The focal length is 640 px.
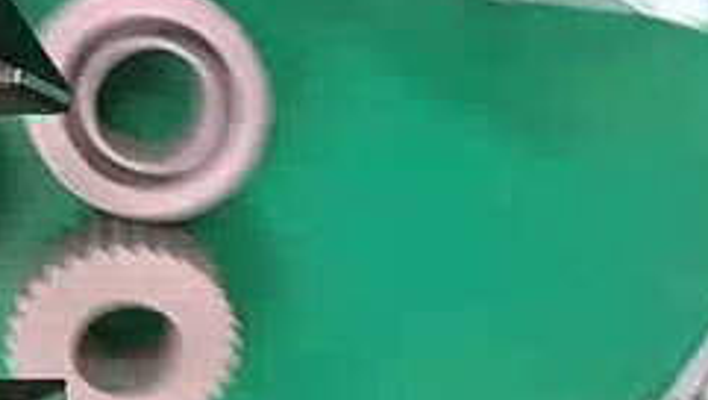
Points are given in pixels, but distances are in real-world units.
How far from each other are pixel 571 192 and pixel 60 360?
0.317 metres

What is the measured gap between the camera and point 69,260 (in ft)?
0.897

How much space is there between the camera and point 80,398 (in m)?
0.289

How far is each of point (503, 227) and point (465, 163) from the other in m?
0.055

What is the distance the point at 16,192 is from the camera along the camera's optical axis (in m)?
0.309

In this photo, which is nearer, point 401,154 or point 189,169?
point 189,169

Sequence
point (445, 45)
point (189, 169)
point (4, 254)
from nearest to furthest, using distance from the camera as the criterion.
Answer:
1. point (189, 169)
2. point (4, 254)
3. point (445, 45)

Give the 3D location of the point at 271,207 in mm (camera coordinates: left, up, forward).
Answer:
(46, -4, 352)

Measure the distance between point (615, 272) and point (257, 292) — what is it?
0.845 feet

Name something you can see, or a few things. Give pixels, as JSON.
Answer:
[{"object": "toothed ring", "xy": [51, 342]}, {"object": "round ring", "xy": [245, 110]}]

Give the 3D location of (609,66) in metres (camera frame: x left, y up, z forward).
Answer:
(-0.156, 0.081, 0.398)

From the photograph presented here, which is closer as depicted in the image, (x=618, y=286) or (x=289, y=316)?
(x=289, y=316)

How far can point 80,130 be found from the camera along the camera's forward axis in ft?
0.866

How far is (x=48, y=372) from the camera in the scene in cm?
28.1

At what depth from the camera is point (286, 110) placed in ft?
1.112

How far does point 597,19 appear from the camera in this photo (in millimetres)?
385

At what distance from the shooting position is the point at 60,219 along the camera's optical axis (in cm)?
31.7

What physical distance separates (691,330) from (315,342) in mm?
311
